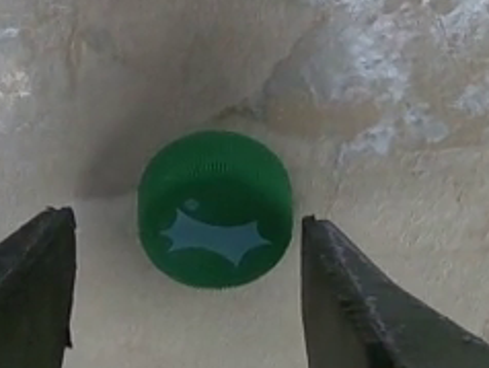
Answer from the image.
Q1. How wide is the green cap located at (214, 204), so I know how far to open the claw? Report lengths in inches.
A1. 1.1 in

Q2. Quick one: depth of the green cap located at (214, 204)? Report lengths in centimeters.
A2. 14.7 cm

